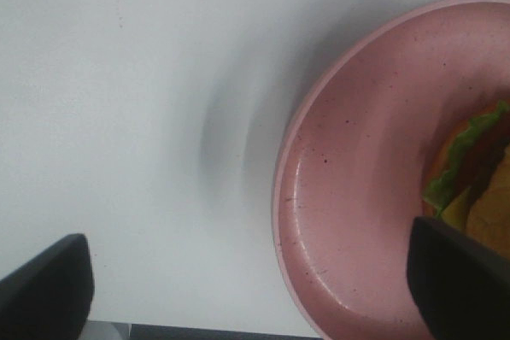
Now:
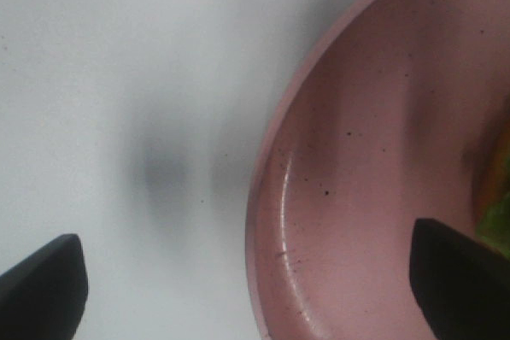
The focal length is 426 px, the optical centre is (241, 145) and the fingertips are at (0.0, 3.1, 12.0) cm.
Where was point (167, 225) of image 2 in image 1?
[210, 171]
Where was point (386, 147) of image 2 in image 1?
[370, 134]
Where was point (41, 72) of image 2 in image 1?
[143, 47]
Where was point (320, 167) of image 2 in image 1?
[324, 142]
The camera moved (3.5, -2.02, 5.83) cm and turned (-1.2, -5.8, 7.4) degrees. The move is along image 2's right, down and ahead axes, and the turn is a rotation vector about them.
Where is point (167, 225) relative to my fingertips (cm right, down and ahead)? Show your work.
In image 1: (210, 171)
Lens distortion: small
Corrected for the turn = (210, 171) rotated by (1.2, 5.8, -7.4) degrees = (256, 163)
Parallax in x = 256 - 167 = 89 px
Pixels from centre = 256 - 241 = 15 px
Depth = (focal length × move right - pixels from centre × move ahead) / parallax = (426 × 3.5 - 15 × 5.83) / 89 = (1491 - 87.45) / 89 = 1403.55 / 89 = 15.8 cm
Right of the camera = (x - centre x) × depth / focal length = (167 - 241) × 15.8 / 426 = -2.7 cm
Down from the camera = (y - centre y) × depth / focal length = (225 - 145) × 15.8 / 426 = 3.0 cm
Offset = (right, down, depth) - fingertips = (-2.7, 3.0, 15.8) - (0.0, 3.1, 12.0) = (-2.7, -0.1, 3.8) cm
Is that point where the fingertips would close? no
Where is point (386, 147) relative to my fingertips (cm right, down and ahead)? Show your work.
In image 1: (370, 134)
Lens distortion: small
Corrected for the turn = (370, 134) rotated by (1.2, 5.8, -7.4) degrees = (416, 105)
Parallax in y = 105 - 147 = -42 px
Pixels from centre = 105 - 145 = -40 px
Depth = (focal length × move down - pixels from centre × move ahead) / parallax = (426 × (-2.02) - (-40) × 5.83) / (-42) = (-860.52 - (-233.2)) / (-42) = -627.32 / (-42) = 14.9 cm
Right of the camera = (x - centre x) × depth / focal length = (386 - 241) × 14.9 / 426 = 5.1 cm
Down from the camera = (y - centre y) × depth / focal length = (147 - 145) × 14.9 / 426 = 0.1 cm
Offset = (right, down, depth) - fingertips = (5.1, 0.1, 14.9) - (0.0, 3.1, 12.0) = (5.1, -3.0, 2.9) cm
Is that point where the fingertips would close? no
